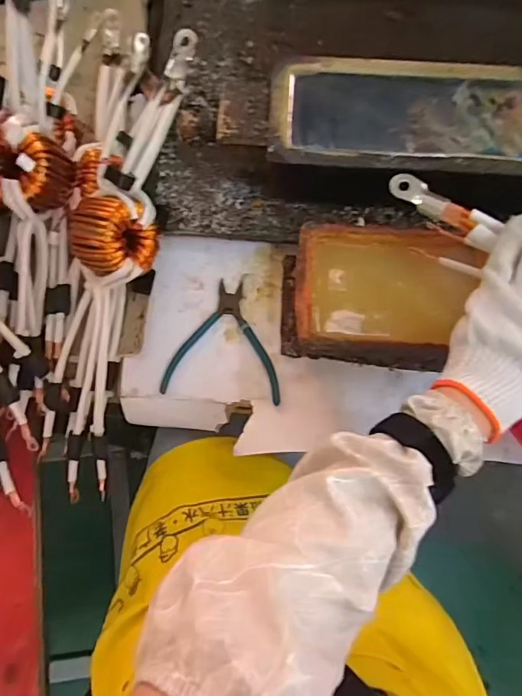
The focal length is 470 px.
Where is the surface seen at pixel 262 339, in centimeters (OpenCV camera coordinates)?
(0.1, -0.9, 52.8)

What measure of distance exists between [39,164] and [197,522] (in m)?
0.39

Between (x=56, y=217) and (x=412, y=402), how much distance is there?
16.48 inches

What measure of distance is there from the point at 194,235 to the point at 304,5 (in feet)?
1.29

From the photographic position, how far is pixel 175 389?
507 mm

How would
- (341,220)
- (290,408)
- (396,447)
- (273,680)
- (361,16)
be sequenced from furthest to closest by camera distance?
(361,16), (341,220), (290,408), (396,447), (273,680)

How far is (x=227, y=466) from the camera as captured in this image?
0.54m

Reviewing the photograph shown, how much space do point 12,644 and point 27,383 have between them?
28.1 cm

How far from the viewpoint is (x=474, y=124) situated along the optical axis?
1.657 ft

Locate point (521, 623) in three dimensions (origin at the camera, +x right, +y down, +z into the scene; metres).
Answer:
(0.675, 0.714, 1.220)

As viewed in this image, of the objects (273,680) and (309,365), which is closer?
(273,680)

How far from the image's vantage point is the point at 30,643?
1.663 ft

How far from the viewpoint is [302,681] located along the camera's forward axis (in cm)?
20.5

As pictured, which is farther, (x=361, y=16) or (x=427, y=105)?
(x=361, y=16)

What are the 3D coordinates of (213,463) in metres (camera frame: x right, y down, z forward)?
(-0.054, 0.132, 0.539)

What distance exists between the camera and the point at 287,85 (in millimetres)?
518

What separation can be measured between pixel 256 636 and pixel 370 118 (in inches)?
19.49

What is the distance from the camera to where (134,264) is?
0.47 meters

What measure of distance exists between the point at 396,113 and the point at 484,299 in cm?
26.9

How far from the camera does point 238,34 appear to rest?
2.066 feet

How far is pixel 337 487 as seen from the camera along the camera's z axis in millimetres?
276

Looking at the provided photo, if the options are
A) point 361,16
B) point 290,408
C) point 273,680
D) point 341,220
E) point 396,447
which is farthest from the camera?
point 361,16

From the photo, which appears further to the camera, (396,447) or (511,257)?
(511,257)
